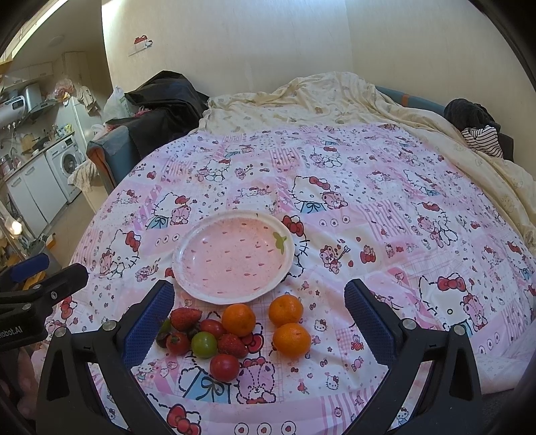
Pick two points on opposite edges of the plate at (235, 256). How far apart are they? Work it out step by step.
True size ~ 19.5 cm
Edge pixels: (174, 274), (292, 240)
Size in the image = sqrt((292 - 174)**2 + (274 - 240)**2) = 123 px
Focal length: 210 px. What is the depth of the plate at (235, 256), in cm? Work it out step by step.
Depth = focal length * true size / size in the image = 210 * 19.5 / 123 = 33.3 cm
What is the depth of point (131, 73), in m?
1.083
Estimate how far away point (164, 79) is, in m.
1.020
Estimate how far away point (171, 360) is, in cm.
19.2
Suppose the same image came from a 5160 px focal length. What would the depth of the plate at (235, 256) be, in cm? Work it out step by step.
Depth = focal length * true size / size in the image = 5160 * 19.5 / 123 = 818.0 cm
